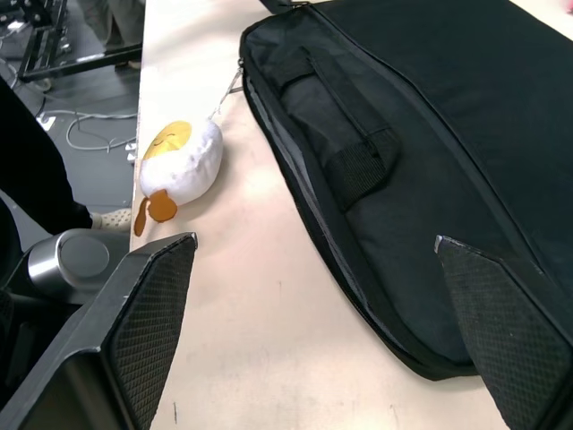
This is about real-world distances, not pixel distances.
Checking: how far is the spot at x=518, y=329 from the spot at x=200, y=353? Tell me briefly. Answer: approx 7.0 inches
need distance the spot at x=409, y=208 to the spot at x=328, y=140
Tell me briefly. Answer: Approximately 3.1 inches.
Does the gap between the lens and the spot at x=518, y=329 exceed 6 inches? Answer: Nope
